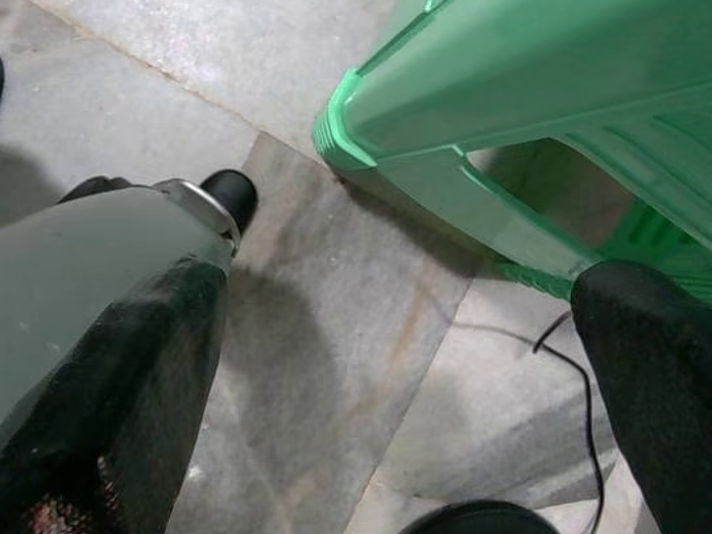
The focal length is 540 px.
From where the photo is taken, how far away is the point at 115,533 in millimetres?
63

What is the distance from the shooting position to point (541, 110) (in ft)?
0.708

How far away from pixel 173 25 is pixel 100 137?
0.141 m

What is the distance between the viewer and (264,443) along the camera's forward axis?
643mm

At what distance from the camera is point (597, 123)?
0.206 m

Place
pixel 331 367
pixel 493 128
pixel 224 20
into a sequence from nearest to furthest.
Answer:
pixel 493 128
pixel 224 20
pixel 331 367

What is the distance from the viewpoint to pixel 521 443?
27.44 inches

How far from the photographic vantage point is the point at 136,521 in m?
0.068

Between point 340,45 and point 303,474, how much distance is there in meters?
0.499

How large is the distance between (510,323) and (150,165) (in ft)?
1.499

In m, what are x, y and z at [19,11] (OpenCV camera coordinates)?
(-0.340, -0.259, 0.536)

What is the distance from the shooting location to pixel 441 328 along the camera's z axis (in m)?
0.652

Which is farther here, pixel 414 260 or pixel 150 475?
pixel 414 260

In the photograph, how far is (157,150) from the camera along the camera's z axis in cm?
57.8

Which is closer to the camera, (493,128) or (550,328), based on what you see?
(493,128)

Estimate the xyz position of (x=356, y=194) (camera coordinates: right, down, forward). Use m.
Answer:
(0.001, -0.083, 0.611)

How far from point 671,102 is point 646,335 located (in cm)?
12.7

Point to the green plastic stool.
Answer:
(567, 78)
